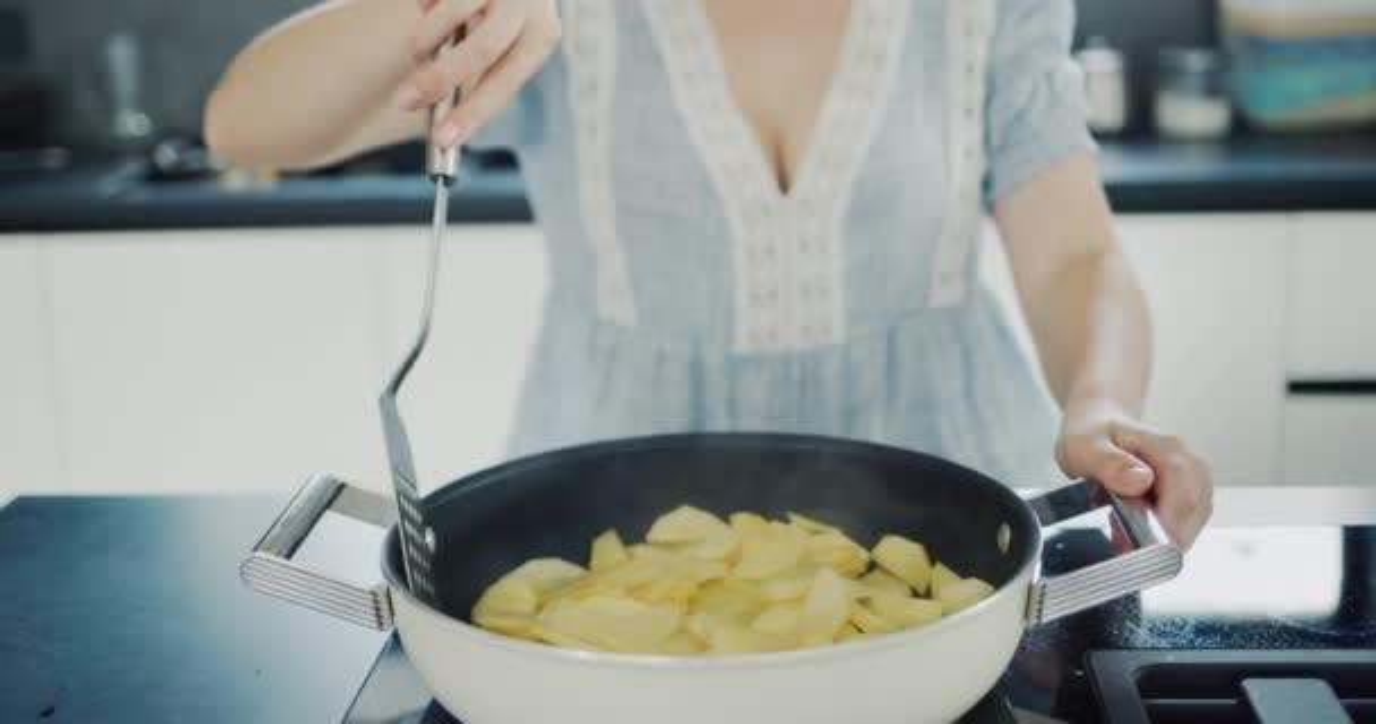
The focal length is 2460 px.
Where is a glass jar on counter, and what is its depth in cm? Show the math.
Position in the image: (1193, 93)
Endpoints: (1184, 48), (1200, 139)
Size in pixels = √((1200 - 1184)² + (139 - 48)²) = 92 px
Actual size ≈ 9.7 cm
Distance from the camera = focal length × actual size / size in pixels = 2460 × 9.7 / 92 = 259.4 cm
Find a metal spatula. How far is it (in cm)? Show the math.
Position in the image: (392, 415)
Endpoints: (415, 596), (460, 30)
Size in pixels = √((460 - 415)² + (596 - 30)²) = 568 px
Actual size ≈ 25.2 cm
Distance from the camera = focal length × actual size / size in pixels = 2460 × 25.2 / 568 = 109.1 cm
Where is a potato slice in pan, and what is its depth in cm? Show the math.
Position in the image: (612, 623)
Endpoints: (539, 621), (677, 625)
Size in pixels = √((677 - 539)² + (625 - 621)²) = 138 px
Actual size ≈ 6.2 cm
Distance from the camera = focal length × actual size / size in pixels = 2460 × 6.2 / 138 = 110.5 cm
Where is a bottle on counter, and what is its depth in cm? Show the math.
Position in the image: (1103, 87)
Endpoints: (1096, 37), (1112, 134)
Size in pixels = √((1112 - 1096)² + (134 - 37)²) = 98 px
Actual size ≈ 10.5 cm
Distance from the camera = focal length × actual size / size in pixels = 2460 × 10.5 / 98 = 263.6 cm
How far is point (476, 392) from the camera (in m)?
2.384
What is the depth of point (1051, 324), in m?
1.565
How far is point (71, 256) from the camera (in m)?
2.344
